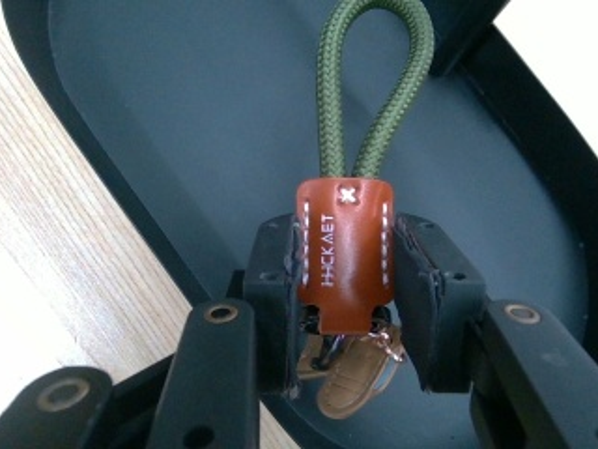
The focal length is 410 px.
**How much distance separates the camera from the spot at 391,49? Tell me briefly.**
18.1 centimetres from the camera.

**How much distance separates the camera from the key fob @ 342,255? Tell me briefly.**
9.3 centimetres from the camera.

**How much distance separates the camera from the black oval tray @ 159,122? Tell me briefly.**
17.4 centimetres from the camera.

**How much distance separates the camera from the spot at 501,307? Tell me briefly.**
7.0 centimetres from the camera.

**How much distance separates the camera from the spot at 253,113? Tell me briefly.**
17.6 centimetres from the camera.

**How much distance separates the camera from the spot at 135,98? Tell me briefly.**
17.5 centimetres from the camera.

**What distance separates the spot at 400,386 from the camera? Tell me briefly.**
16.5 centimetres.

